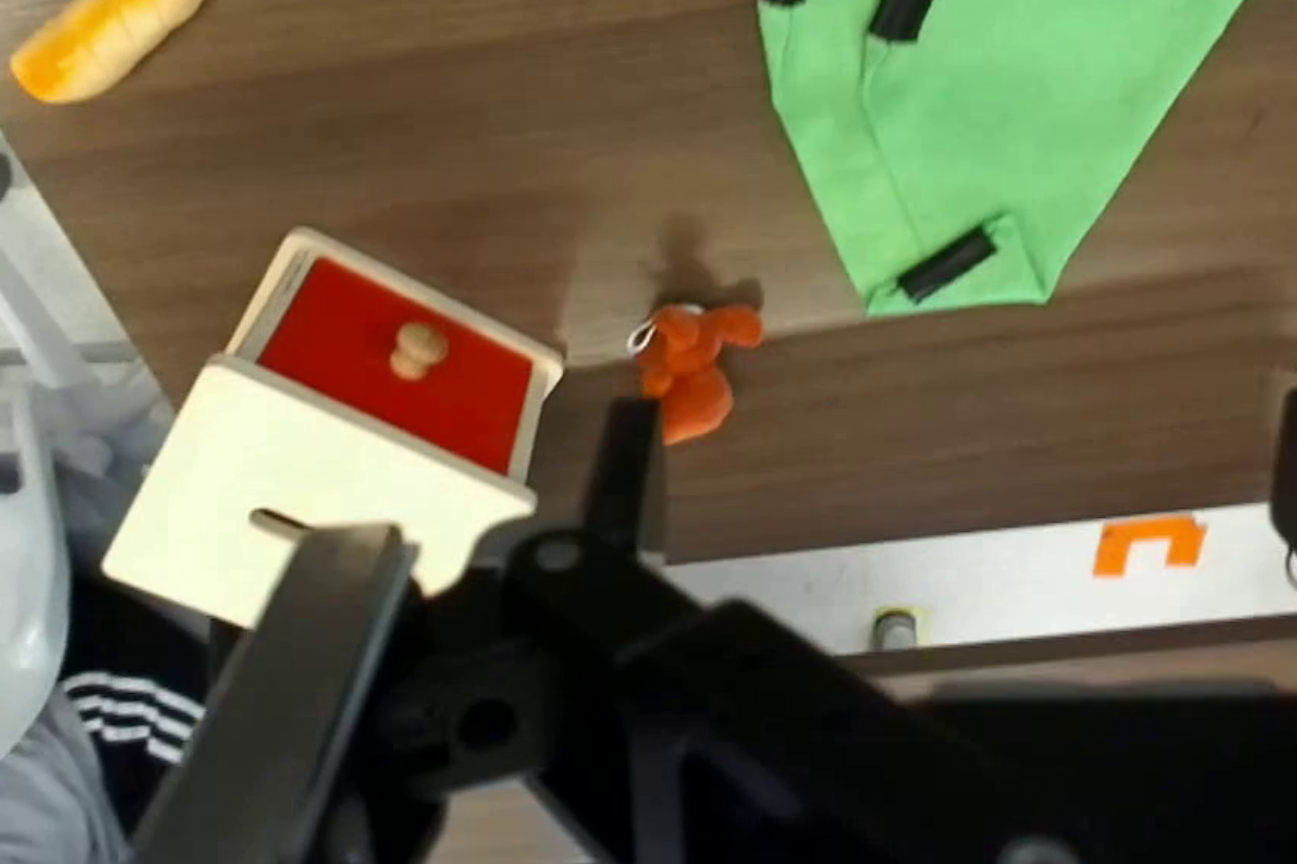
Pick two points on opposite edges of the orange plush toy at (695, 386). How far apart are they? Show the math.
Actual size ≈ 6.4 cm
Opposite edges: (695, 307), (695, 437)
Size in the image = 437 - 307 = 130 px
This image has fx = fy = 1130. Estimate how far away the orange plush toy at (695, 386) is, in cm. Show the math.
Distance = focal length × actual size / size in the image = 1130 × 6.4 / 130 = 55.6 cm
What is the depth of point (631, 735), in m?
0.10
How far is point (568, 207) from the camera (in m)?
0.53
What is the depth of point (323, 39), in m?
0.49
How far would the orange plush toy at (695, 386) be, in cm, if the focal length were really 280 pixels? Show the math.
Distance = focal length × actual size / size in the image = 280 × 6.4 / 130 = 13.8 cm
